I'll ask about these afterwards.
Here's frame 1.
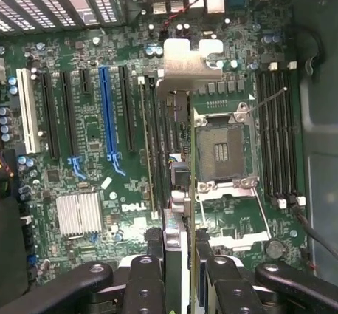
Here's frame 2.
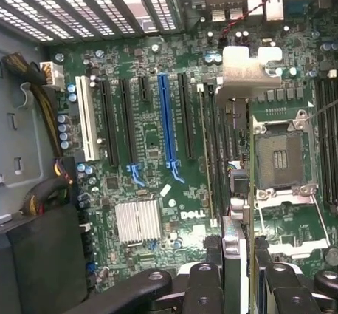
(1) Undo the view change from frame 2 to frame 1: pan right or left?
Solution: left
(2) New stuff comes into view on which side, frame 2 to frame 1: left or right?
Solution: right
